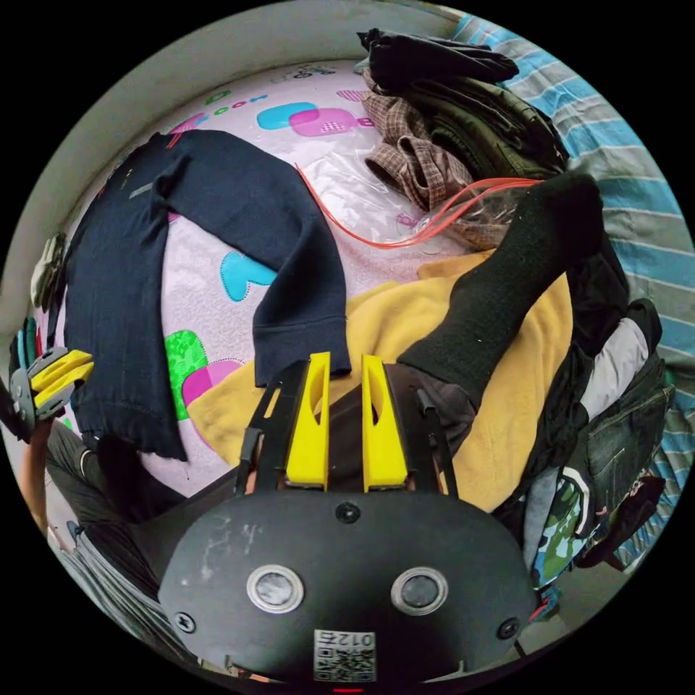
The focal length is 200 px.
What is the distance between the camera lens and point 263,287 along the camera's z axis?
0.28m

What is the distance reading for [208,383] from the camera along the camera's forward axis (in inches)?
11.07

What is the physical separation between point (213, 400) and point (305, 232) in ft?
0.83

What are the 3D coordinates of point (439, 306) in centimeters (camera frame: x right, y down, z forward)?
(13.1, -6.9, 27.2)

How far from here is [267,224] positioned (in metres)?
0.27

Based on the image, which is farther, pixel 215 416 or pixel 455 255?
pixel 455 255

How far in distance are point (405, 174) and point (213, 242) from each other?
322 millimetres

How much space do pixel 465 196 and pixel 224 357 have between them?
44.7 centimetres

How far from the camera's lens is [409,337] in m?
0.26

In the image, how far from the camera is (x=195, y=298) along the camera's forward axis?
0.27 m

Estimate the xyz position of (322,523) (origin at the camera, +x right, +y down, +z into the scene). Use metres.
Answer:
(-0.007, 0.043, 0.041)

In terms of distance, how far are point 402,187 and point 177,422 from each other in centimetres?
57.4

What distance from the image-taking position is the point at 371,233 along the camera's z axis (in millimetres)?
291

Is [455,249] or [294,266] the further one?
[455,249]

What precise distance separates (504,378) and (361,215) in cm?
34.0

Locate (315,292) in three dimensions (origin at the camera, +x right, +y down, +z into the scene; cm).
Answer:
(-4.4, -8.1, 25.6)

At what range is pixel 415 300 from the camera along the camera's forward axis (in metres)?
0.27

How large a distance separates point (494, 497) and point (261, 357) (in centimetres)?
42.6

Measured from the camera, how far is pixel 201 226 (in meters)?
0.26

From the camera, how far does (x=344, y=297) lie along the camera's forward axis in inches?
10.33
